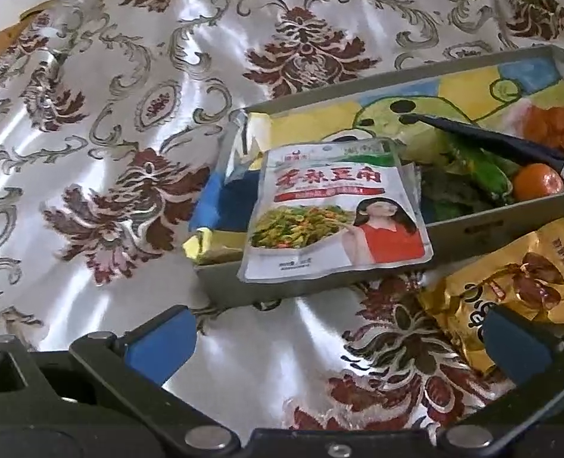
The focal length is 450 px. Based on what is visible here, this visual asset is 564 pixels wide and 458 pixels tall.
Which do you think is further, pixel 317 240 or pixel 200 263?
pixel 200 263

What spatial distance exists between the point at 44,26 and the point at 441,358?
3.034ft

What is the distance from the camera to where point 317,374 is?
0.212 m

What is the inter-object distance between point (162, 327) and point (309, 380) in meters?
0.111

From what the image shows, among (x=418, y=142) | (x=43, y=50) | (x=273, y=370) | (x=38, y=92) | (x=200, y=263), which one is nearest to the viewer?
(x=273, y=370)

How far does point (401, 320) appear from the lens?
23.4cm

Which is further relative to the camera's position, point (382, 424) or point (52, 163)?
point (52, 163)

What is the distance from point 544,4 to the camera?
487mm

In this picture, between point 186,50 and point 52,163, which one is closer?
point 52,163

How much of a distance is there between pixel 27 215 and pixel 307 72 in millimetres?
349

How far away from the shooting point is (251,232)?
25.0cm

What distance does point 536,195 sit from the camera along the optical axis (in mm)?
227

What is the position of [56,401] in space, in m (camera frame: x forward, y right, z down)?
(0.068, -0.041, 0.031)

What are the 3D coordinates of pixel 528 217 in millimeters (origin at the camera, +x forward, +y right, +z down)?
(218, 134, -5)

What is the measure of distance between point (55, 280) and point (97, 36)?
452 millimetres

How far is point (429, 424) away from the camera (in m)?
0.180

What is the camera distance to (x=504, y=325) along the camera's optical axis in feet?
0.373

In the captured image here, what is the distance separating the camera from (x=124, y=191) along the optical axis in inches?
15.33

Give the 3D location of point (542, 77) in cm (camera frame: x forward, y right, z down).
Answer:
(37.7, 26.1, -15.3)

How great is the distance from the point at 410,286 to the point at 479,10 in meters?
0.450

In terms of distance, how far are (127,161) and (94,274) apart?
186 millimetres

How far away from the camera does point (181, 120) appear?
0.469 m

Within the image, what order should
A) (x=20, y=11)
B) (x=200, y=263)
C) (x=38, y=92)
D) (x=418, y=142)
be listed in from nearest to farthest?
(x=200, y=263) < (x=418, y=142) < (x=38, y=92) < (x=20, y=11)
